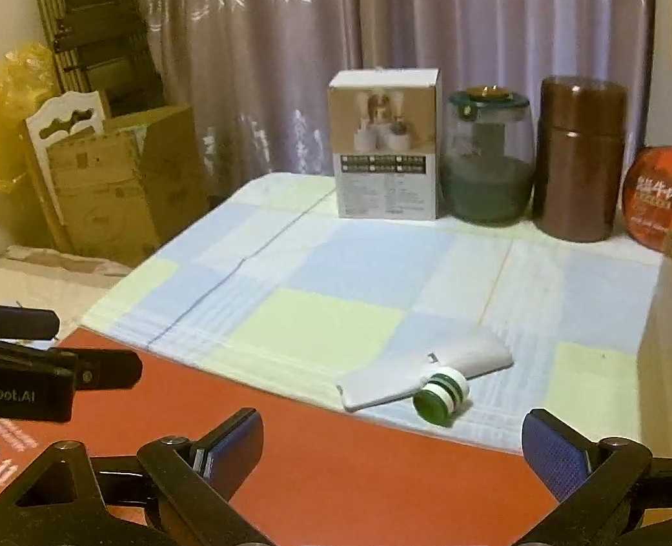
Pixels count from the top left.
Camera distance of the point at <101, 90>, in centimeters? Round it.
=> 145 cm.
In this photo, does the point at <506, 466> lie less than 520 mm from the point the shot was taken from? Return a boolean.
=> True
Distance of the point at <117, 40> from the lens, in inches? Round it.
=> 65 in.
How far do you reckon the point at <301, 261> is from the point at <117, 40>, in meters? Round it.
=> 1.66 m.
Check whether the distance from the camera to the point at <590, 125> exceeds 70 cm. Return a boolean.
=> False
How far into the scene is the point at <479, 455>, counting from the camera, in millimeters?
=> 308 mm.
